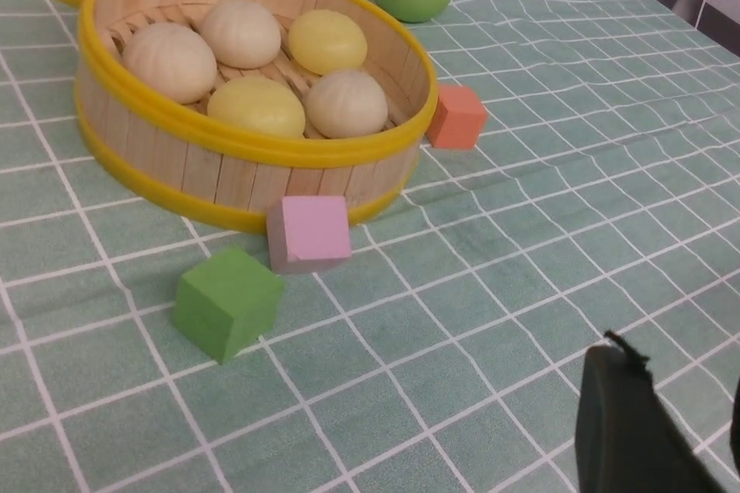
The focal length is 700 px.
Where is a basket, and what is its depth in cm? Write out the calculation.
Location: (214, 170)
Endpoints: (79, 43), (418, 146)
Size in pixels = √((418 - 79)² + (146 - 43)²) = 354 px
True size ≈ 20.0 cm
Distance = focal length · true size / size in pixels = 700 · 20.0 / 354 = 39.5 cm
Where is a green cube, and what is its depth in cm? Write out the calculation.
Location: (228, 293)
Endpoints: (194, 343), (258, 262)
Size in pixels = √((258 - 194)² + (343 - 262)²) = 103 px
True size ≈ 4.8 cm
Distance = focal length · true size / size in pixels = 700 · 4.8 / 103 = 32.6 cm
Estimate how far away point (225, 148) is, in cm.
36.6
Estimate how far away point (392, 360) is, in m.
0.369
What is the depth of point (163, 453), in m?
0.295
